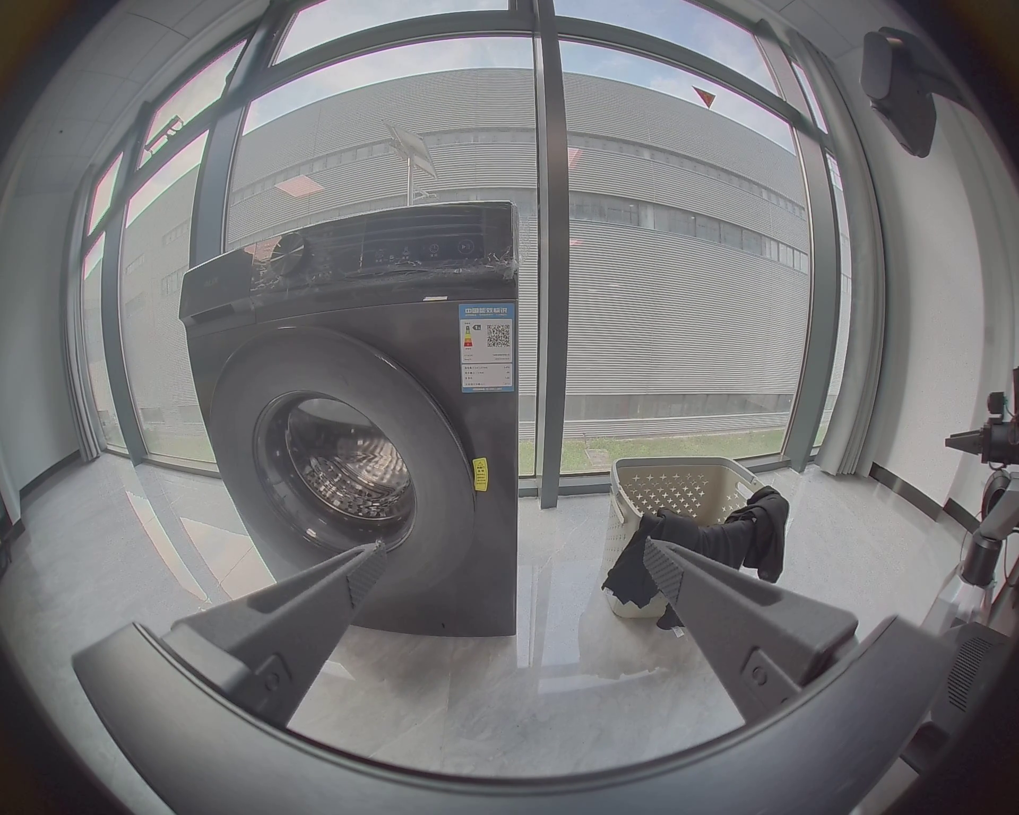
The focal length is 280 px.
[INFO] the basket depth: 0.67 m.
[INFO] the blue-and-white label span: 0.11 m.
[INFO] the blue-and-white label grip opening: 0.06 m.
[INFO] the washing machine distance from lens: 0.29 m.
[INFO] the basket at [706, 488] distance from the blue-and-white label at [486, 329]: 0.76 m.
